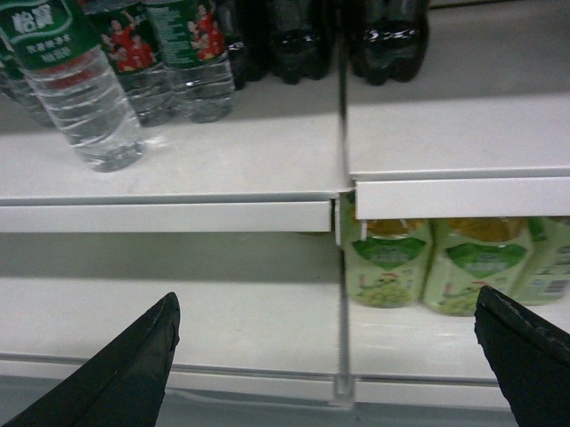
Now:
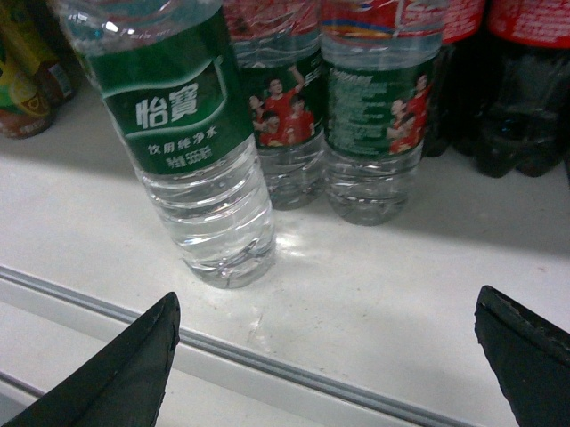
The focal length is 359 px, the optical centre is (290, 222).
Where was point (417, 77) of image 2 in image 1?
[197, 6]
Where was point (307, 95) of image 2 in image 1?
[141, 32]
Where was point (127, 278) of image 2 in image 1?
[38, 183]
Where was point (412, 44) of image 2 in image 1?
out of view
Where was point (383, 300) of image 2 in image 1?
[216, 154]
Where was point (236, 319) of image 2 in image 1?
[120, 183]
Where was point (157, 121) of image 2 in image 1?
[28, 28]
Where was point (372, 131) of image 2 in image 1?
[183, 45]
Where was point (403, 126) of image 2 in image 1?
[200, 40]
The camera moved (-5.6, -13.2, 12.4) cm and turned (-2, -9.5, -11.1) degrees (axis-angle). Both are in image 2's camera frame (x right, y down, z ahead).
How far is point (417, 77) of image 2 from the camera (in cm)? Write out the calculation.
Match in image 1: (197, 6)
Lens distortion: small
With the camera's turn undone = (197, 6) rotated by (2, 9.5, 11.1) degrees = (301, -15)
Parallax in x = 301 - 417 = -116 px
Pixels from centre = 301 - 290 = 11 px
Depth = (focal length * move right - pixels from centre * move ahead) / parallax = (359 * (-5.6) - 11 * 12.4) / (-116) = (-2010.4 - 136.4) / (-116) = -2146.8 / (-116) = 18.5 cm
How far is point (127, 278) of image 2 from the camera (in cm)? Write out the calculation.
Match in image 1: (38, 183)
Lens distortion: small
With the camera's turn undone = (38, 183) rotated by (2, 9.5, 11.1) degrees = (129, 136)
Parallax in y = 136 - 278 = -142 px
Pixels from centre = 136 - 222 = -86 px
Depth = (focal length * move down - pixels from centre * move ahead) / parallax = (359 * (-13.2) - (-86) * 12.4) / (-142) = (-4738.8 - (-1066.4)) / (-142) = -3672.4 / (-142) = 25.9 cm
